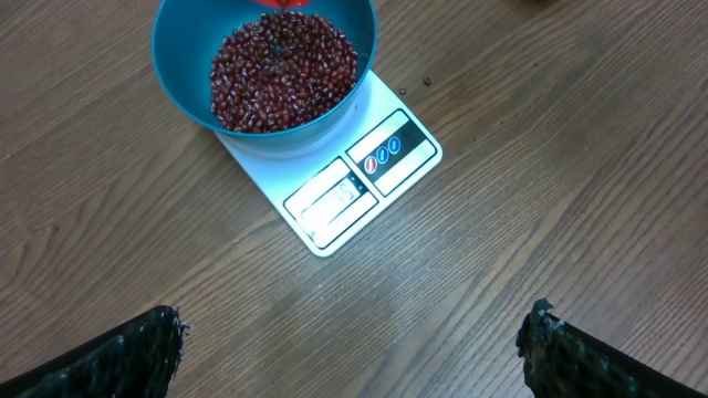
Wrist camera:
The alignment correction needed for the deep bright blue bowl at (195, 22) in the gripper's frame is 13.4 centimetres to the left and 7.4 centimetres up.
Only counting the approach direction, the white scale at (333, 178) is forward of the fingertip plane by 23.1 centimetres.
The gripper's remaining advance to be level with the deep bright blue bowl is 26.3 centimetres.
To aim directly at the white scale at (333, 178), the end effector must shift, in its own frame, down.
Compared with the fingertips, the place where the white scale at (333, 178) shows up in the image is higher.
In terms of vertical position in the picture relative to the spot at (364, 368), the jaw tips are further up.
